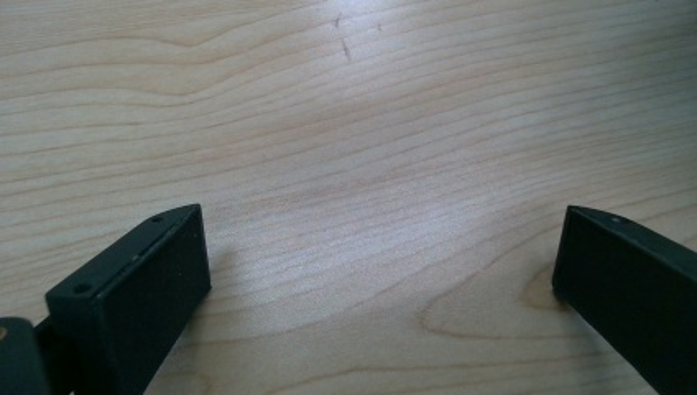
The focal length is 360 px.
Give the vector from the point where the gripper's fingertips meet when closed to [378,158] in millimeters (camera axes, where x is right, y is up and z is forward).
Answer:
(0, 20, 3)

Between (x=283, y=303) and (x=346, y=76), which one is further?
(x=346, y=76)

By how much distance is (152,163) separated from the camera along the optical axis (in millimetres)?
115

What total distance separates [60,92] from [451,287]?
150 millimetres

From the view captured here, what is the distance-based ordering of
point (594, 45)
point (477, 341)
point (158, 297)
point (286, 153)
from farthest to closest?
point (594, 45) > point (286, 153) > point (477, 341) > point (158, 297)

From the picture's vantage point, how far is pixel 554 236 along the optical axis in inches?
4.21

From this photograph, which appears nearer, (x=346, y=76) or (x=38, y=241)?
(x=38, y=241)

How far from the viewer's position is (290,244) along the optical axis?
0.106m

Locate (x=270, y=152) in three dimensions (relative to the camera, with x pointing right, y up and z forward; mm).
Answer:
(-26, 15, 117)

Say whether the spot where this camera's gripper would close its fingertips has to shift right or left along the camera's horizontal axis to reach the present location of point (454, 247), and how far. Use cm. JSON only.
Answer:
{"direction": "right", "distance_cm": 2.2}

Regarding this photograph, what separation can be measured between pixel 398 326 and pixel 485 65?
101mm

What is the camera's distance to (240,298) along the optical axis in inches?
3.85

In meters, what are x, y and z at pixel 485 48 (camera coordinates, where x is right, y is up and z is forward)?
(0.054, 0.058, 0.139)

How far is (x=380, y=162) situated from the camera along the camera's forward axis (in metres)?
0.116

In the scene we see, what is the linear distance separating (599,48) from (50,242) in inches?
7.97

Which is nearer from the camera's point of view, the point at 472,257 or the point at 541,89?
the point at 472,257

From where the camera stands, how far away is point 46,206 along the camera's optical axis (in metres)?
0.108

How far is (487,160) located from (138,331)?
0.346 ft

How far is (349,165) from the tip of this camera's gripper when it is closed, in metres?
0.020

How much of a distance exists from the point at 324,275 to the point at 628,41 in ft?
0.492

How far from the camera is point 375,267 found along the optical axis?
10.4 centimetres

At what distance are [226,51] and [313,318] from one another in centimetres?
10.5

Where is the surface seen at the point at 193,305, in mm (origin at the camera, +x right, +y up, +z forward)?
(-37, -26, 85)

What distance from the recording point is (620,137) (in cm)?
12.1

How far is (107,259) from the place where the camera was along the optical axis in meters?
0.066

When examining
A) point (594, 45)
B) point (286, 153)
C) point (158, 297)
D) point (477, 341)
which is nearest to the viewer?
point (158, 297)

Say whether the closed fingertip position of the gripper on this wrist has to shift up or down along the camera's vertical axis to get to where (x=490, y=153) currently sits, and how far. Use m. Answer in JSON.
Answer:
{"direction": "up", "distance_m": 0.022}
